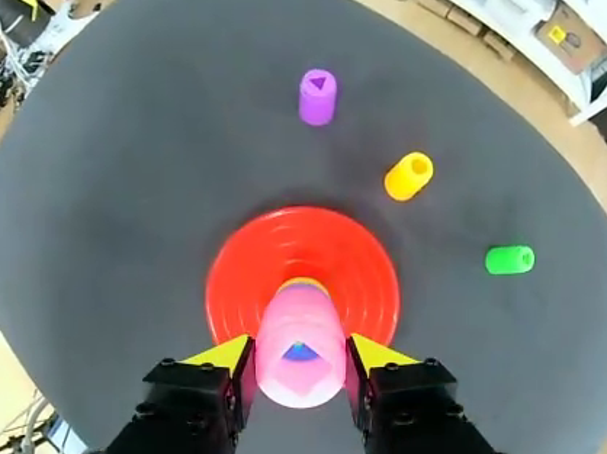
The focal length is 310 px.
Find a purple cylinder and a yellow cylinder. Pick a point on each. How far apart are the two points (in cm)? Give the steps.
Purple cylinder: at (320, 86), depth ≈ 25.6 cm
Yellow cylinder: at (410, 173), depth ≈ 23.3 cm
Offset in the image plane ≈ 11.0 cm
Depth offset = 25.6 - 23.3 = 2.3 cm
Distance = √(offset in the image plane² + depth offset²) = √(11.0² + 2.3²) = 11.2 cm
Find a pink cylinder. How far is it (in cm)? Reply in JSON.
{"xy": [301, 354], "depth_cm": 9.7}
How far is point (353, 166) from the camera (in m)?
0.290
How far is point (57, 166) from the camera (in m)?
0.289
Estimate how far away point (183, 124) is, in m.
0.295
